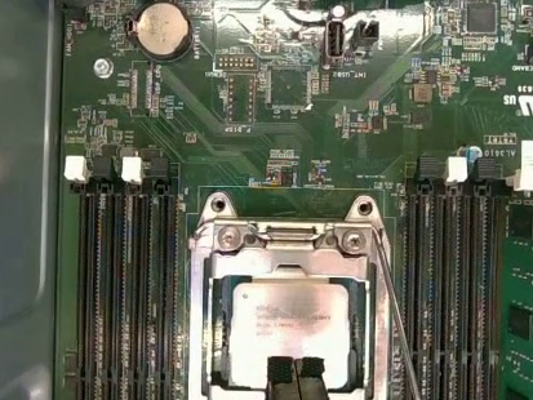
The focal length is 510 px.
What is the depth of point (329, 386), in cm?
18.6
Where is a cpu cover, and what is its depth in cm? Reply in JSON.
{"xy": [291, 243], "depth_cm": 19.1}
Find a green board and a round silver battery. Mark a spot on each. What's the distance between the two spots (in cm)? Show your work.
Green board: pixel (247, 124), depth ≈ 19.8 cm
Round silver battery: pixel (164, 29), depth ≈ 19.3 cm
Gap in the image plane ≈ 4.7 cm
Depth gap = 19.8 - 19.3 = 0.5 cm
Distance = √(gap in the image plane² + depth gap²) = √(4.7² + 0.5²) = 4.7 cm
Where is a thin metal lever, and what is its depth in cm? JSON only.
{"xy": [399, 318], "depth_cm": 19.2}
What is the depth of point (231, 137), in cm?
19.8
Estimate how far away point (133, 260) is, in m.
0.20
